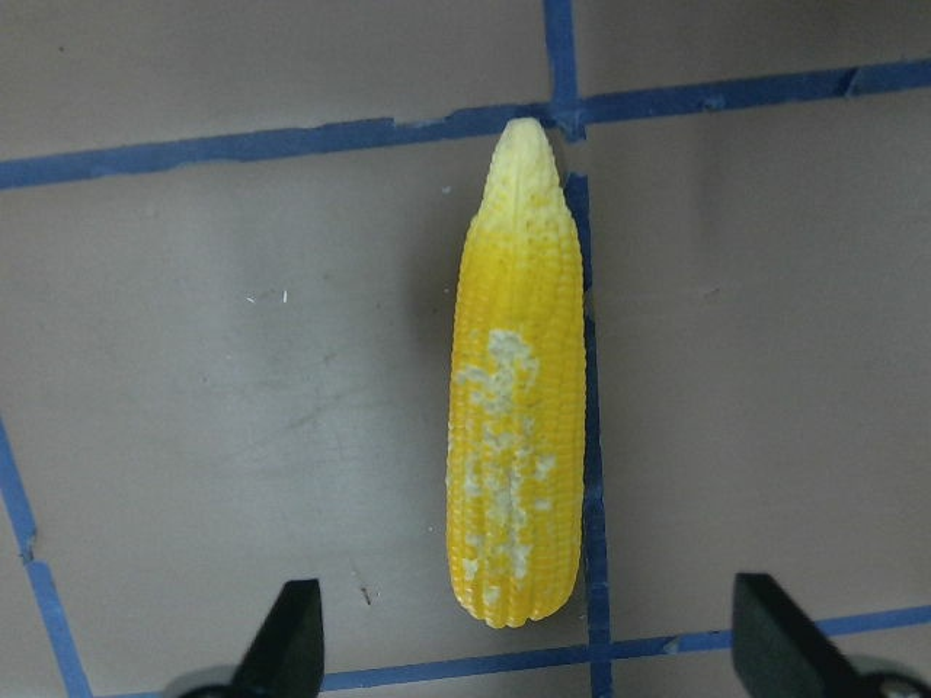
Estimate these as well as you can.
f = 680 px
Query: Is the corn at (518, 345) small enough across to fit a 8.3 cm opening?
Result: yes
Query: What's the depth to the corn at (518, 345) in centimetres? Roughly is fine.
Result: 22
Query: Longest side of the corn at (518, 345) — how long in centimetres? Roughly is fine.
Result: 18
